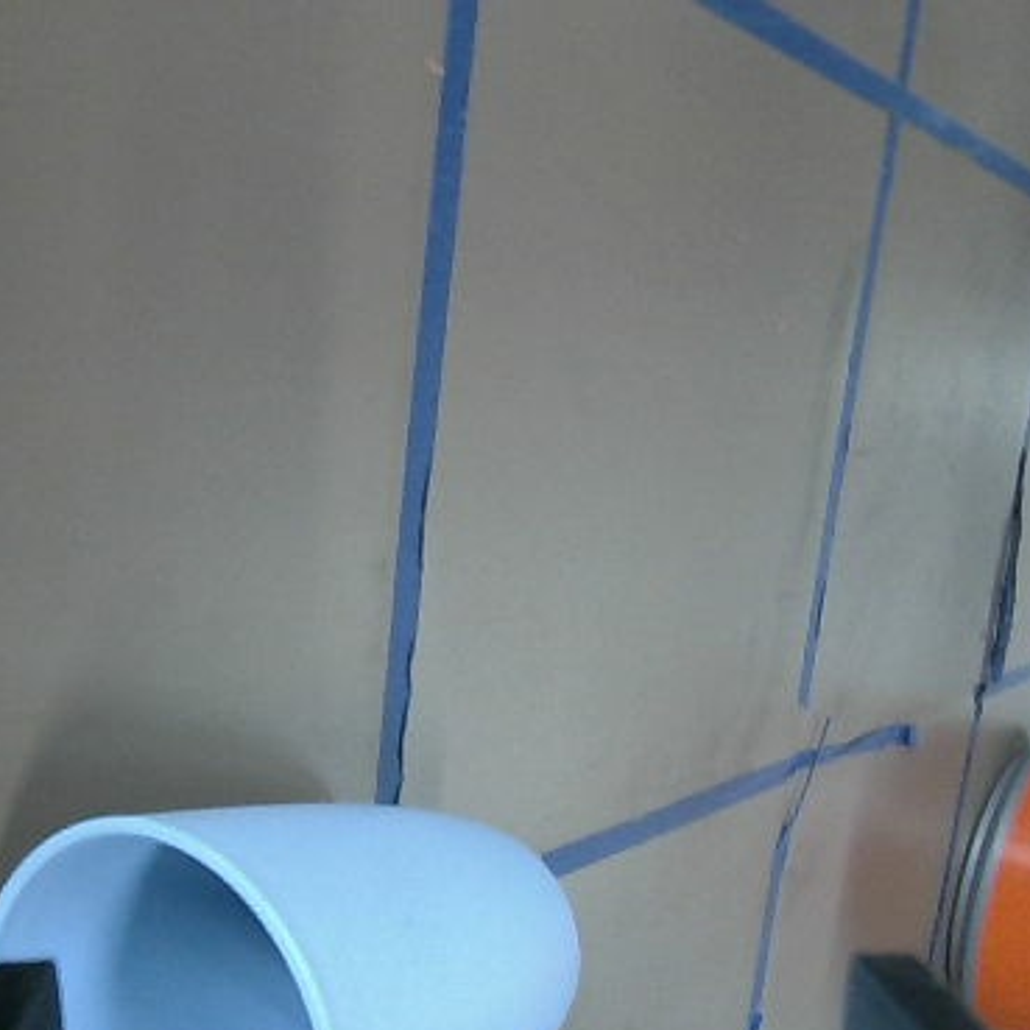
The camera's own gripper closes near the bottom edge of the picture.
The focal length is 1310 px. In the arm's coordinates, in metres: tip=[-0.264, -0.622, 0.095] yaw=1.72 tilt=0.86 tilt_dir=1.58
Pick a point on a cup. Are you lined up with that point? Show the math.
Cup: pixel (314, 992)
Going straight down, the gripper lands at: (115, 834)
Error right in the image ≈ 0.004 m
Error up in the image ≈ -0.015 m
Image right, in the arm's axes = (cos(yaw), sin(yaw)) = (cos(1.72), sin(1.72)) = (-0.149, 0.989)
Image up, in the arm's axes = (-sin(yaw), cos(yaw)) = (-0.989, -0.149)
Move = error right · image right + error up · image up = 0.004 · (-0.149, 0.989) + (-0.015) · (-0.989, -0.149) = (0.014, 0.006) m
New position = tip + move = (-0.264, -0.622) + (0.014, 0.006) = (-0.250, -0.616) m
Distance to move = √(0.014² + 0.006²) = 0.015 m
Lined up (within 0.02 m)? 0.015 < 0.02, so yes
